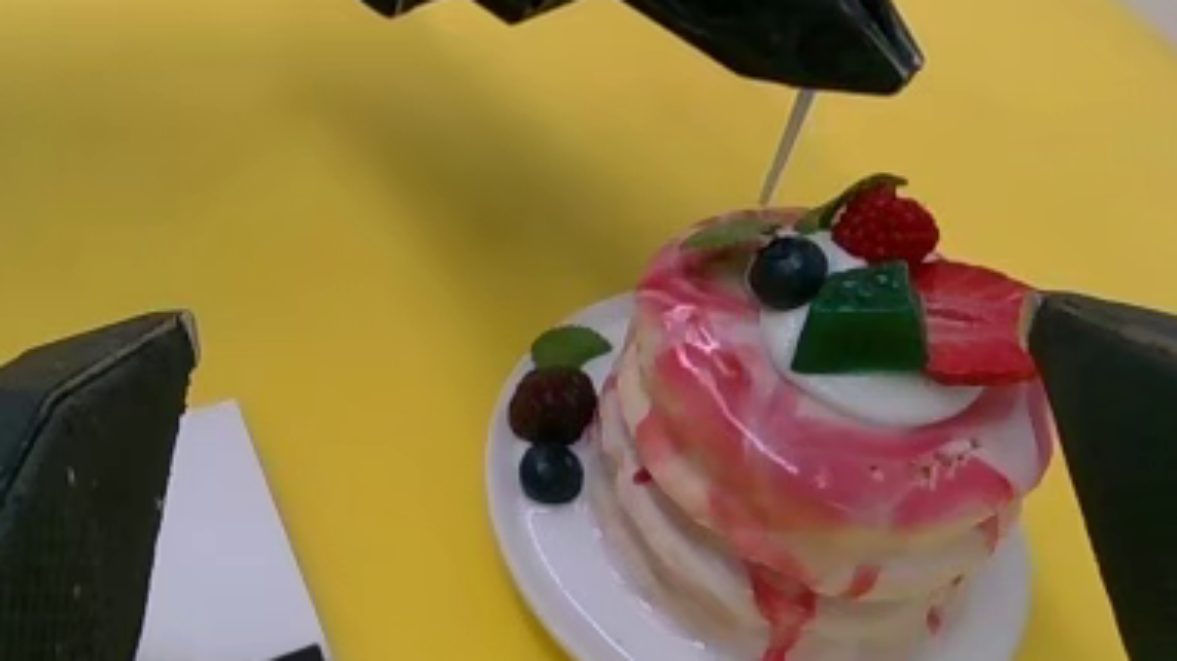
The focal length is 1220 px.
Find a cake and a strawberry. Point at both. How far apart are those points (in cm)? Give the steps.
Cake: at (826, 437), depth ≈ 19.8 cm
Strawberry: at (977, 310), depth ≈ 20.6 cm
Offset in the image plane ≈ 3.4 cm
Depth offset = 20.6 - 19.8 = 0.8 cm
Distance = √(offset in the image plane² + depth offset²) = √(3.4² + 0.8²) = 3.5 cm
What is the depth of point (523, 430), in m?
0.26
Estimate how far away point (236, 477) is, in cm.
26.2
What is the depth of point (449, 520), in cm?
26.9
